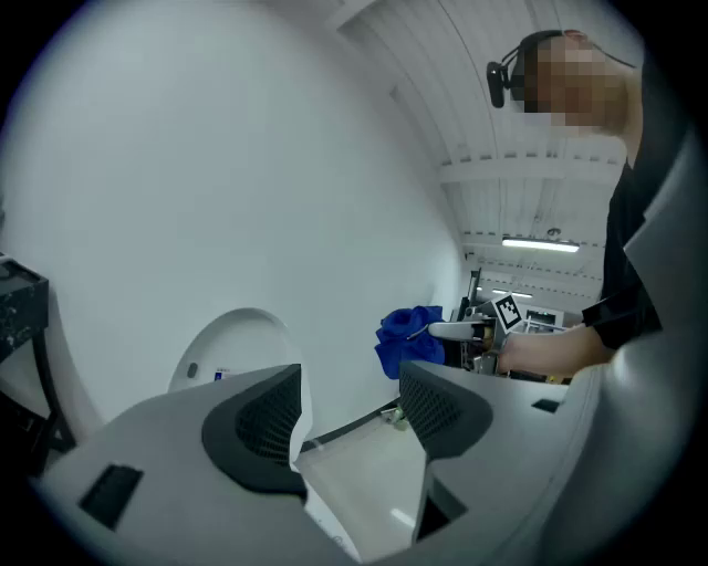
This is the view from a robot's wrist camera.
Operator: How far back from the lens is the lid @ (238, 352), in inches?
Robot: It's about 15.0 in away.
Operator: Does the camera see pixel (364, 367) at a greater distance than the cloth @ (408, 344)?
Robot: Yes
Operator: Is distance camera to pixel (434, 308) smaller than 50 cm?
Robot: Yes
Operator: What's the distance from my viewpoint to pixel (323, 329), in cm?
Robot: Estimated at 61.2 cm.
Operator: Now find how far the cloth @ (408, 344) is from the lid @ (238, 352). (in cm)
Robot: I'd say 43.3 cm.
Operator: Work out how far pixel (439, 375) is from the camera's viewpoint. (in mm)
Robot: I'd say 66 mm.
